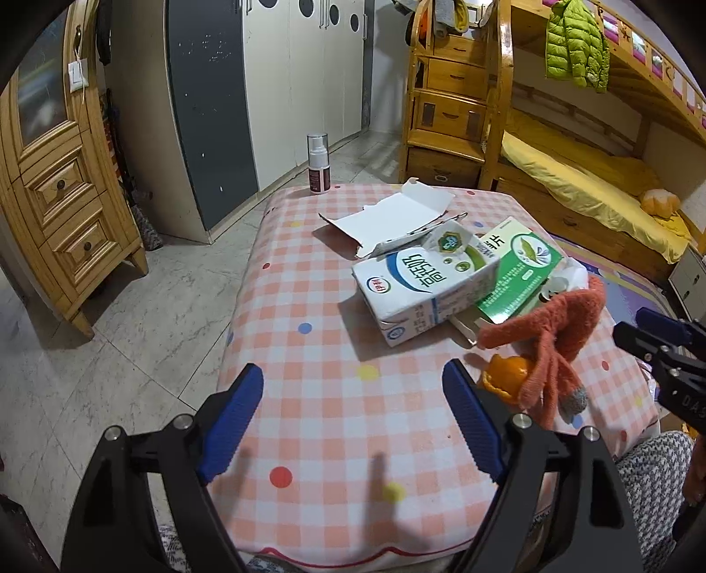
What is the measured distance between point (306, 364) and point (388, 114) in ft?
9.135

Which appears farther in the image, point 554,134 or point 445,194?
point 554,134

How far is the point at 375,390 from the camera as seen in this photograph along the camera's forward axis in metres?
0.187

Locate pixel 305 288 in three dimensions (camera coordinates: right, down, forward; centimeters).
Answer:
(-4.5, -1.0, 25.8)

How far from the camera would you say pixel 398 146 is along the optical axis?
6.511ft

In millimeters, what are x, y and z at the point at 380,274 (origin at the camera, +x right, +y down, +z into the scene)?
(22, -19, 212)

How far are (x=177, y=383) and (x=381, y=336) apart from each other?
26.34 inches

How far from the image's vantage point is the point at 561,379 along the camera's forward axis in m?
0.167

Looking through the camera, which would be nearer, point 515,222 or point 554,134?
point 515,222

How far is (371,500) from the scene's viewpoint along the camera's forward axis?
5.22 inches

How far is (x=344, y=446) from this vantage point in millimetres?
159

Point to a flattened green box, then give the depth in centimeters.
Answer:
(516, 273), 22.4 centimeters

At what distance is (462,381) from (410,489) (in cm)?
9.8

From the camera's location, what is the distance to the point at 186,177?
2.593 feet

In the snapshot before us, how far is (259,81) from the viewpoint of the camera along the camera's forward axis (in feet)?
2.865

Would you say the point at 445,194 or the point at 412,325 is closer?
the point at 412,325

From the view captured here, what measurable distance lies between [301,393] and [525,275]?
22.5 cm

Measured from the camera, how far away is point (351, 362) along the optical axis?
8.01 inches

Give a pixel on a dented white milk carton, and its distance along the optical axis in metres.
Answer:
(419, 287), 0.193 metres
